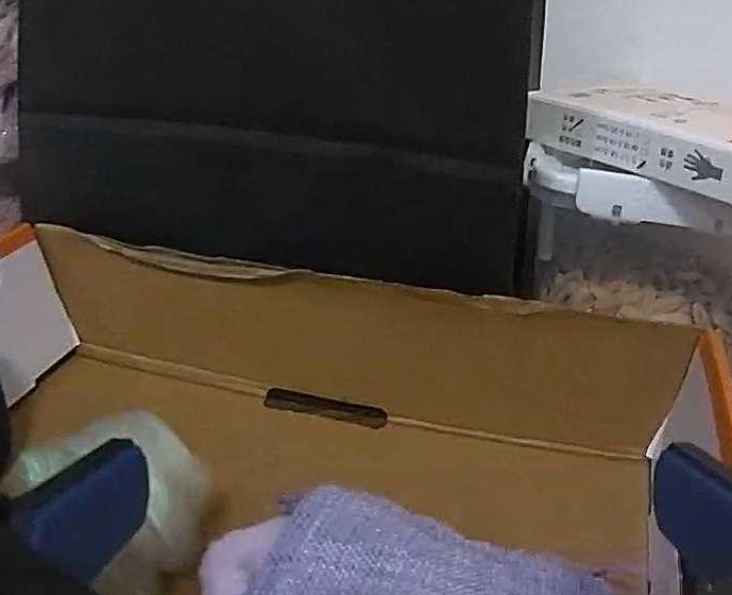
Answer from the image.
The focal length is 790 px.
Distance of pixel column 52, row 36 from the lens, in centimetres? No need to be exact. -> 35 cm
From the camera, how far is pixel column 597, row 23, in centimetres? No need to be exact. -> 38 cm
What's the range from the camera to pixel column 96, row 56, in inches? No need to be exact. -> 14 in
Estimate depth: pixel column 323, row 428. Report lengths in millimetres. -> 356 mm
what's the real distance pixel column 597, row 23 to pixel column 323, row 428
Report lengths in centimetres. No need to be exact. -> 25 cm
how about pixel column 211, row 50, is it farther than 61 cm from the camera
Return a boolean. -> false
